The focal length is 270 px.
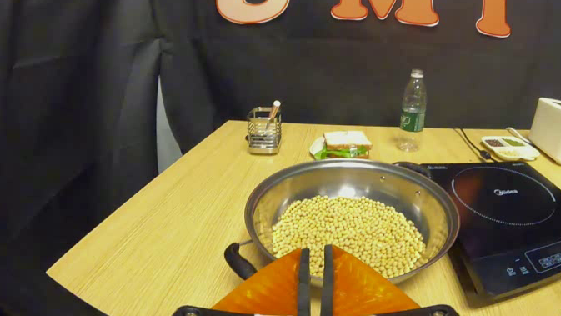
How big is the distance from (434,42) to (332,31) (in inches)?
13.49

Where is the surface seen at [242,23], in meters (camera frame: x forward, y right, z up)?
(0.795, -0.145, 0.509)

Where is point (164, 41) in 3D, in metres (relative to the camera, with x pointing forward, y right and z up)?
(0.830, -0.445, 0.463)

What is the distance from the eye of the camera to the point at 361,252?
315mm

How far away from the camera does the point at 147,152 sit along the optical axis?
86.0 cm

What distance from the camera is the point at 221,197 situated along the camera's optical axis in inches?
18.41

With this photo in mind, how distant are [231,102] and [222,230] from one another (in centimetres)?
70.9

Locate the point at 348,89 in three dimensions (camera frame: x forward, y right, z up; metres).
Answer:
(0.847, 0.226, 0.259)

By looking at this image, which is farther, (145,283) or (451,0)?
(451,0)

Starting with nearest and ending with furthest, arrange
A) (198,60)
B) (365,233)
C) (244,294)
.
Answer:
(244,294), (365,233), (198,60)

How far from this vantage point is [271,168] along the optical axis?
56.8 cm

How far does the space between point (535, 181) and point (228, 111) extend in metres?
1.001

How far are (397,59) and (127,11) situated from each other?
3.072 ft

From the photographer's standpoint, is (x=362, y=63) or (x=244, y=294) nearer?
(x=244, y=294)

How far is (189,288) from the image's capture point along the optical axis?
11.06 inches

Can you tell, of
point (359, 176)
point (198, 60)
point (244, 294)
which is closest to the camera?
point (244, 294)

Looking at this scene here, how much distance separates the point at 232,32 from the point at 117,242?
809mm

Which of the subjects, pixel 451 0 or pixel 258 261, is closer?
pixel 258 261

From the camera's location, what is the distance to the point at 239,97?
3.167 ft

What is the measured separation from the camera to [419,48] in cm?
69.7

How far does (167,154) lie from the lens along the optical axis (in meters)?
0.963

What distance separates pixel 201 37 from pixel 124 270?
88.4 centimetres

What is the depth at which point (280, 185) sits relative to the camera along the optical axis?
39.7cm
